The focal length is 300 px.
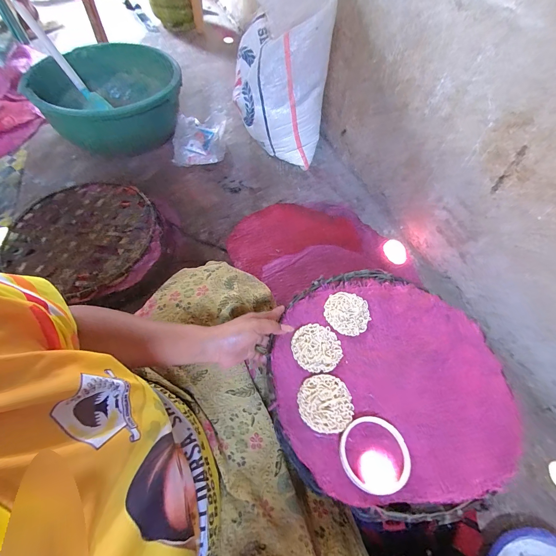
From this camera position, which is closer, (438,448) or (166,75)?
(438,448)

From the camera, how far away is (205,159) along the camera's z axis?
1.017 meters

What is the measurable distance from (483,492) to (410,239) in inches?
24.17

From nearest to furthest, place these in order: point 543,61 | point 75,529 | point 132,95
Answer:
1. point 75,529
2. point 543,61
3. point 132,95

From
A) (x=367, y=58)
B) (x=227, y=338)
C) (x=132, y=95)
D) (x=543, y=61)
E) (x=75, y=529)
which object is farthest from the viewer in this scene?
(x=132, y=95)

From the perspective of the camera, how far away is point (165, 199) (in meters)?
0.915

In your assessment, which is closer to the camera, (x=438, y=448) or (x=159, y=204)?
(x=438, y=448)

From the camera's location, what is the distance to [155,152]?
1018mm

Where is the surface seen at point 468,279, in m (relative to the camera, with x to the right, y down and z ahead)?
(0.458, 0.004, 0.724)

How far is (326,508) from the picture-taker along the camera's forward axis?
422mm

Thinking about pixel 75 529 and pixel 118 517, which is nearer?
pixel 75 529

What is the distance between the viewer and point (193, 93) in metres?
1.199

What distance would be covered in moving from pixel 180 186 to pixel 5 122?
2.189 ft

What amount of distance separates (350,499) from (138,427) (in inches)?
10.35

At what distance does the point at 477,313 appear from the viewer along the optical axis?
2.373ft

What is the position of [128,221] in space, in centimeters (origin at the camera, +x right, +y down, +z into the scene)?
(-36.5, -13.7, 73.6)

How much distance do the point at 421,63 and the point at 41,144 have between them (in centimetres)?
111.7

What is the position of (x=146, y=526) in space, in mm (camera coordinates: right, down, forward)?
(-109, 205, 249)

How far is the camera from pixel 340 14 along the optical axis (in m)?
0.832

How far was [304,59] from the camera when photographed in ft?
2.790

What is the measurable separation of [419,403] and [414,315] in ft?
0.468

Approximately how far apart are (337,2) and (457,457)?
1.056 meters

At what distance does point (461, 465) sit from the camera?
393 mm
